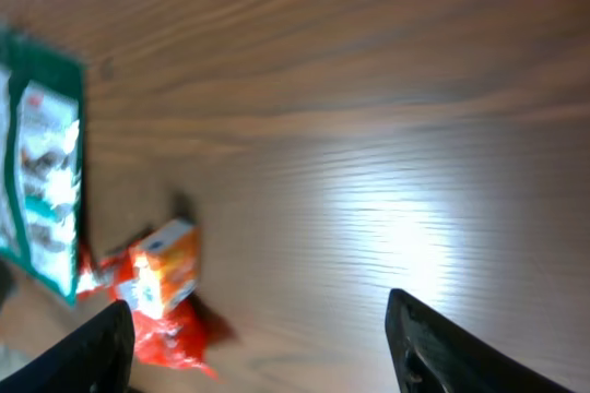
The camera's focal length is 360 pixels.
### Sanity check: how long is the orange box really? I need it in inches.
It's about 2.9 in long.

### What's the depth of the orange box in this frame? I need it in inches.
It's about 10.9 in away.

